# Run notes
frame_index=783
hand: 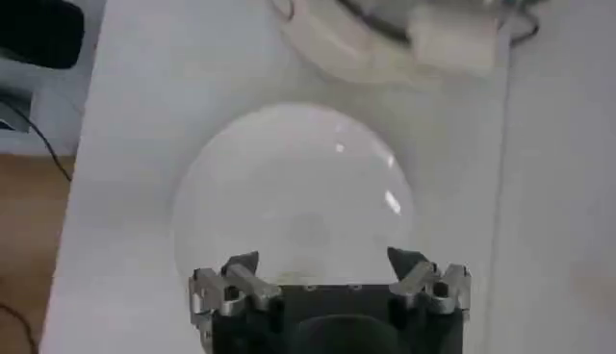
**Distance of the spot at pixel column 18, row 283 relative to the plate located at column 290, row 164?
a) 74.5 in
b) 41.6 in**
b) 41.6 in

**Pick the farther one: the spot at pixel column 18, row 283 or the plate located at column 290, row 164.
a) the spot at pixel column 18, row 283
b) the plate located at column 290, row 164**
a) the spot at pixel column 18, row 283

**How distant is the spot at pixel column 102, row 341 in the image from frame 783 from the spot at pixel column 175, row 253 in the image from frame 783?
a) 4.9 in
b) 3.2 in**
a) 4.9 in

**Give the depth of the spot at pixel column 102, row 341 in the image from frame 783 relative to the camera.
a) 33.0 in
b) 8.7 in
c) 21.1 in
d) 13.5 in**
d) 13.5 in

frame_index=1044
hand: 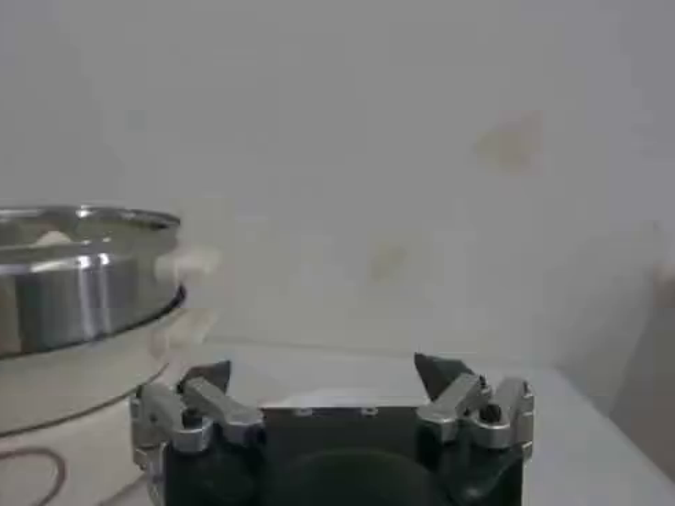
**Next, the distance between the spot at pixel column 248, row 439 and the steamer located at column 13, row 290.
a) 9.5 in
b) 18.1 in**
a) 9.5 in

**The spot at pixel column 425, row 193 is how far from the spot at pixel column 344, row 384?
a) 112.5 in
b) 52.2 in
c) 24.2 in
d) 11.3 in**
d) 11.3 in

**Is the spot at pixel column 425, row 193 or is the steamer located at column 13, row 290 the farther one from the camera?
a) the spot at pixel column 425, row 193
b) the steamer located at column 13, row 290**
a) the spot at pixel column 425, row 193

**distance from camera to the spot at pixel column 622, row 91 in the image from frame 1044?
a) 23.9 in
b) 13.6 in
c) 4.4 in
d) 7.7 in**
a) 23.9 in

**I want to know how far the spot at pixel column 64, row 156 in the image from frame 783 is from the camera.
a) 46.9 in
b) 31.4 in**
b) 31.4 in

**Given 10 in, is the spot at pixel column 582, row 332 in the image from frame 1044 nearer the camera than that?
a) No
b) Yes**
a) No

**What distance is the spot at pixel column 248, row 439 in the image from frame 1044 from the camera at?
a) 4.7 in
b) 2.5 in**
a) 4.7 in

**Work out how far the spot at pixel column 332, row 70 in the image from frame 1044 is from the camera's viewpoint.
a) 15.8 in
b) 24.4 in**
b) 24.4 in

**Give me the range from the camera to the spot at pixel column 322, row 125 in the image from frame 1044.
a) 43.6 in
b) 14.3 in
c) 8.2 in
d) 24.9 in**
d) 24.9 in

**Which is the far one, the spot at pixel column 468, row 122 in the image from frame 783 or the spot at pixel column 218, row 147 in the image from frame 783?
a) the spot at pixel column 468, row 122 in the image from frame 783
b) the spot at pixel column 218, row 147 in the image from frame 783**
a) the spot at pixel column 468, row 122 in the image from frame 783

